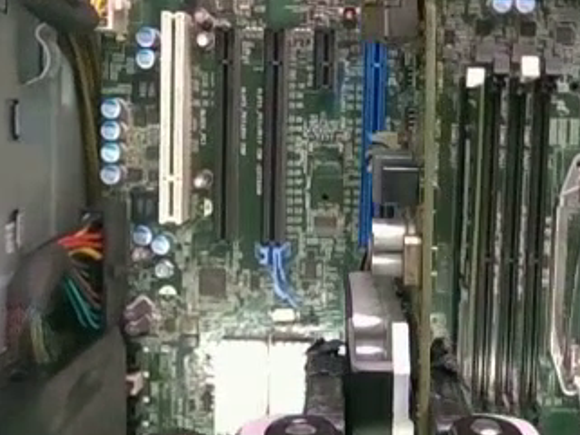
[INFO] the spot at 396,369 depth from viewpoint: 13.1 cm.
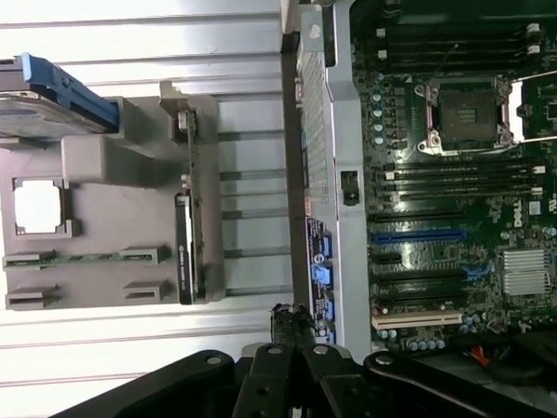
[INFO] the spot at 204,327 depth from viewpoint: 37.8 cm.
